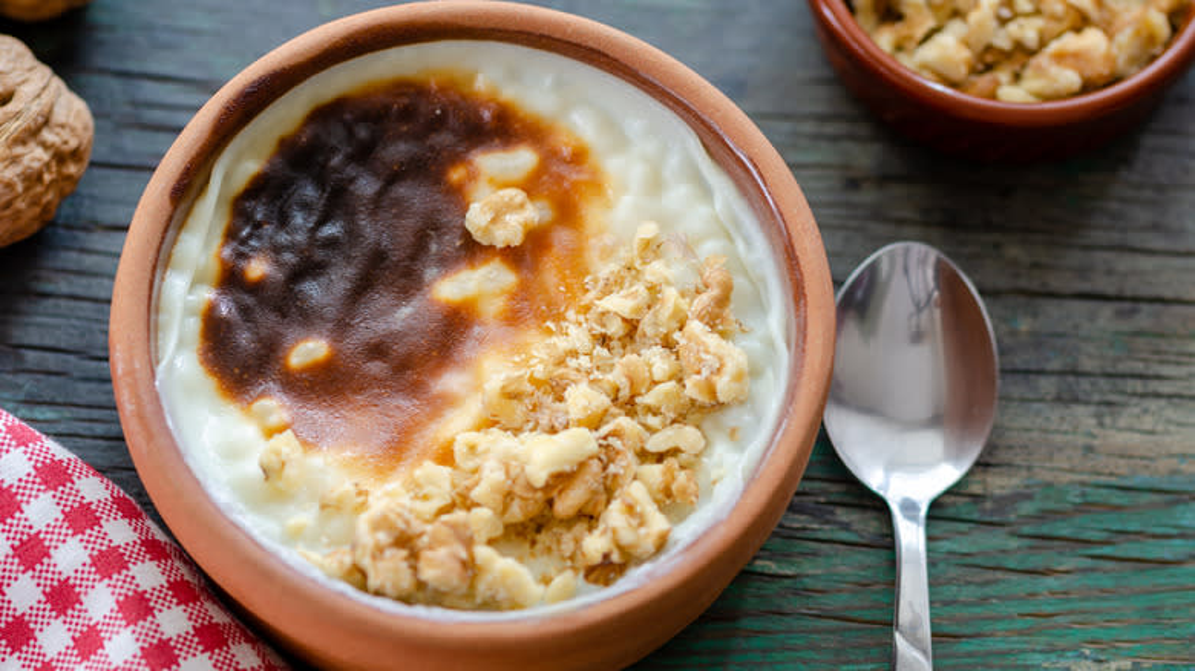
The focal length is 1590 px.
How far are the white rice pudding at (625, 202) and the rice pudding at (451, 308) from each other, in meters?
0.033 metres
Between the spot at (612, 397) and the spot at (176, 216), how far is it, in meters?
0.073 metres
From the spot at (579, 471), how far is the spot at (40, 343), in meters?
0.105 metres
